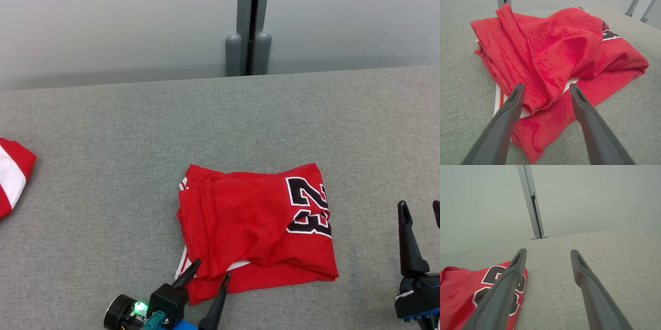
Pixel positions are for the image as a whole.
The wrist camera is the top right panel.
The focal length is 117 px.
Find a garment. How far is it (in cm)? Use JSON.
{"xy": [556, 49], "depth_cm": 13.9}
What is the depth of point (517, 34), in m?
0.135
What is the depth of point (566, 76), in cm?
11.7
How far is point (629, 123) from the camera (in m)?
0.137
